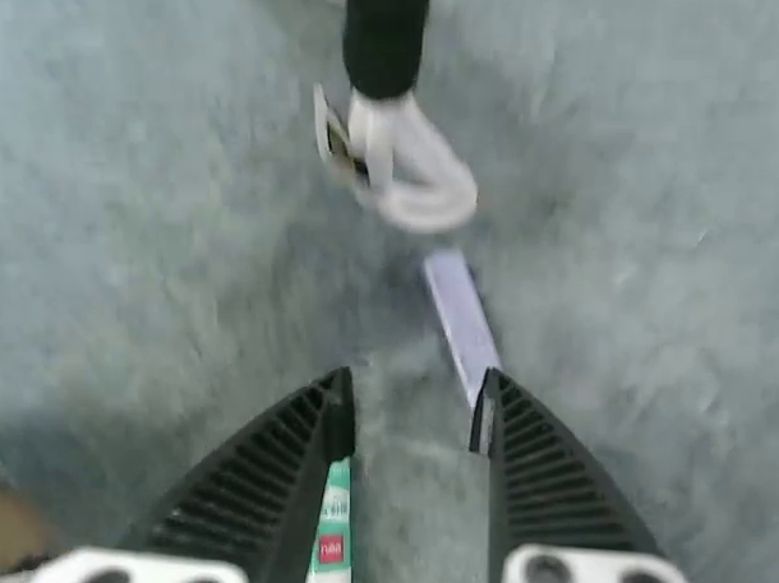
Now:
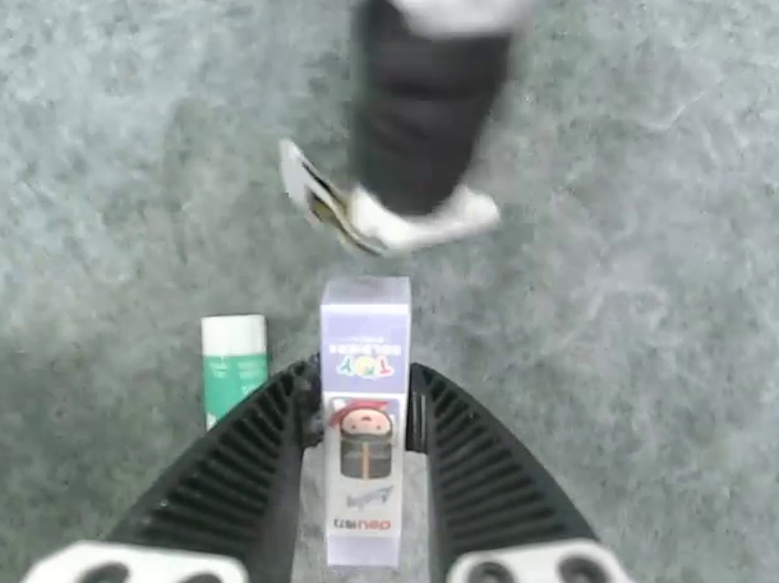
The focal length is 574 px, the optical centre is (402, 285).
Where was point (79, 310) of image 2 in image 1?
[188, 383]
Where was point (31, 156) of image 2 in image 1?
[161, 253]
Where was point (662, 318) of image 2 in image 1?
[709, 407]
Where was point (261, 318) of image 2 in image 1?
hidden
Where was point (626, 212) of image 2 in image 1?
[667, 310]
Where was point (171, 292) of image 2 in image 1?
[268, 370]
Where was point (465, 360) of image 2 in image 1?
hidden
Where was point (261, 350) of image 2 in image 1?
hidden
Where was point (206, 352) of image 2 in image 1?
hidden
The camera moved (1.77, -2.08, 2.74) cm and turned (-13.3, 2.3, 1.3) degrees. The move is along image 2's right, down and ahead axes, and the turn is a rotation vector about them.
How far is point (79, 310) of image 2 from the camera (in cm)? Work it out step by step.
Same point in image 1: (188, 383)
Lens distortion: small
Without the rotation = (188, 383) rotated by (13.3, -2.3, -1.3) degrees = (165, 254)
Disparity in x = 165 - 79 = 86 px
Pixels from centre = 165 - 402 = -237 px
Depth = (focal length · move right - pixels from centre · move ahead) / disparity = (574 · 1.77 - (-237) · 2.74) / 86 = (1015.98 - (-649.38)) / 86 = 1665.36 / 86 = 19.4 cm
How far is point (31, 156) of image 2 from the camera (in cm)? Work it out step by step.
Same point in image 1: (161, 253)
Lens distortion: small
Without the rotation = (161, 253) rotated by (13.3, -2.3, -1.3) degrees = (121, 119)
Disparity in x = 121 - 31 = 90 px
Pixels from centre = 121 - 402 = -281 px
Depth = (focal length · move right - pixels from centre · move ahead) / disparity = (574 · 1.77 - (-281) · 2.74) / 90 = (1015.98 - (-769.94)) / 90 = 1785.92 / 90 = 19.8 cm
